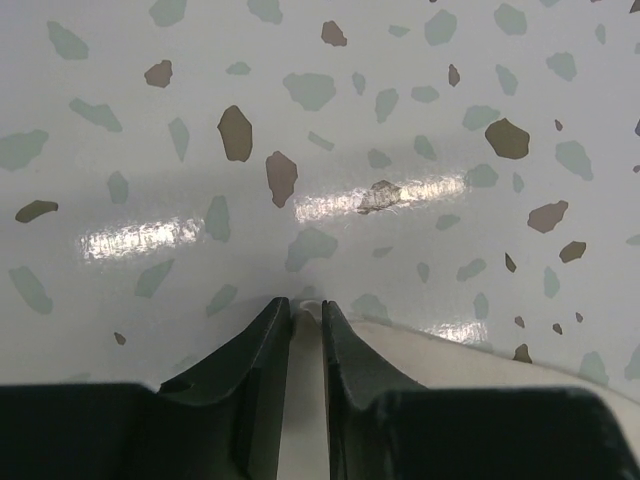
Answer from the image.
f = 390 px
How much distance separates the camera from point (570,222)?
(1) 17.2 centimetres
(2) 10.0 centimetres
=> (1)
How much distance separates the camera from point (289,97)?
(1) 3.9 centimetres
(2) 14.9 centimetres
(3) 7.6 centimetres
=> (2)
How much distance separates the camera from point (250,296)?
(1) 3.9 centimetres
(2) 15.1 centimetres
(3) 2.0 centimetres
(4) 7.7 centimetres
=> (2)
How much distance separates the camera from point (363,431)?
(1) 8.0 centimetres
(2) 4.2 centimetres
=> (2)
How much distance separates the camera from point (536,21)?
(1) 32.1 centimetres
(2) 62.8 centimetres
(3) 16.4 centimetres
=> (3)
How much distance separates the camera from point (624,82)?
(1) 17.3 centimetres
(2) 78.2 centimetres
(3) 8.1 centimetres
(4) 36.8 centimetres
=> (1)
